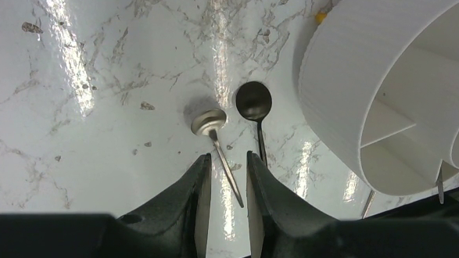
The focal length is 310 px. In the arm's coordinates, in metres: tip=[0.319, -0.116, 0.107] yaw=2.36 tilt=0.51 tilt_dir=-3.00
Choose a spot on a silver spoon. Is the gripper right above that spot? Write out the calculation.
Silver spoon: at (206, 124)
Where the gripper would land: (187, 89)
Error right in the picture: about 0.011 m
Error up in the picture: about -0.027 m
Picture right, in the arm's axes = (cos(yaw), sin(yaw)) = (cos(2.36), sin(2.36)) = (-0.710, 0.704)
Picture up, in the arm's axes = (-sin(yaw), cos(yaw)) = (-0.704, -0.710)
Move = error right * picture right + error up * picture up = 0.011 * (-0.710, 0.704) + (-0.027) * (-0.704, -0.710) = (0.011, 0.027) m
Target = tip + move = (0.319, -0.116) + (0.011, 0.027) = (0.330, -0.089) m
Distance to move = sqrt(0.011^2 + 0.027^2) = 0.029 m
Lined up (within 0.02 m)? 0.029 >= 0.02, so no
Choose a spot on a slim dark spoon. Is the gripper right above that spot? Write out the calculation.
Slim dark spoon: at (253, 98)
Where the gripper would land: (187, 89)
Error right in the picture: about 0.053 m
Error up in the picture: about -0.014 m
Picture right, in the arm's axes = (cos(yaw), sin(yaw)) = (cos(2.36), sin(2.36)) = (-0.710, 0.704)
Picture up, in the arm's axes = (-sin(yaw), cos(yaw)) = (-0.704, -0.710)
Move = error right * picture right + error up * picture up = 0.053 * (-0.710, 0.704) + (-0.014) * (-0.704, -0.710) = (-0.028, 0.047) m
Target = tip + move = (0.319, -0.116) + (-0.028, 0.047) = (0.291, -0.069) m
Distance to move = sqrt((-0.028)^2 + 0.047^2) = 0.055 m
Lined up (within 0.02 m)? 0.055 >= 0.02, so no
